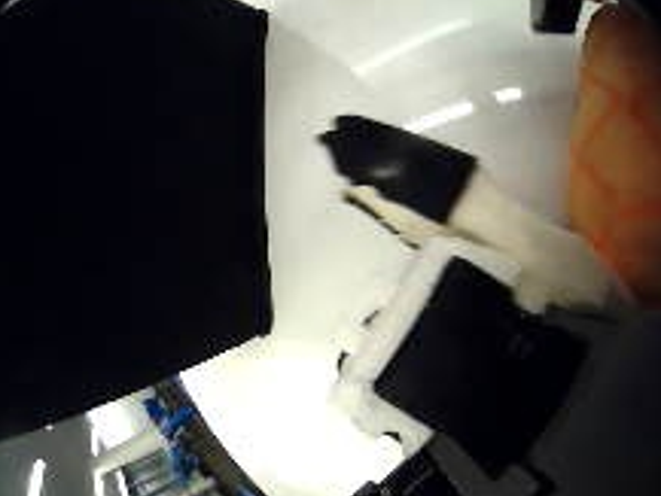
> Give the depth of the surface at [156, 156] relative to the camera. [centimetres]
Approximately 9.5 cm
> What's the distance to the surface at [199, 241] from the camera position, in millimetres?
Approximately 118 mm
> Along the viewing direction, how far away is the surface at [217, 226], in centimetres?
Approximately 12.7 cm
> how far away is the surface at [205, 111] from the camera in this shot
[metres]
Approximately 0.113 m
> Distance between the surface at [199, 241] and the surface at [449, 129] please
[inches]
Approximately 5.3 in
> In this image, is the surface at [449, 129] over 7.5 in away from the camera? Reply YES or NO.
NO
